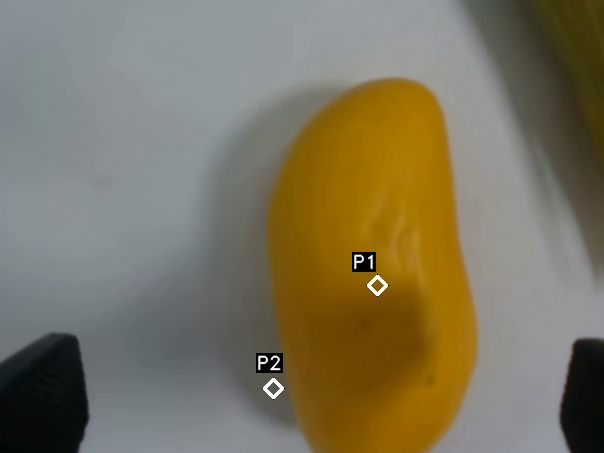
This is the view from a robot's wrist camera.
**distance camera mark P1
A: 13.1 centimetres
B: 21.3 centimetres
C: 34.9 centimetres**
A

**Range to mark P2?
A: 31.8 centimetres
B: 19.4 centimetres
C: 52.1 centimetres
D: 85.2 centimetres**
B

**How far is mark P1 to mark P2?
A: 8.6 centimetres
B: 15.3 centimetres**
A

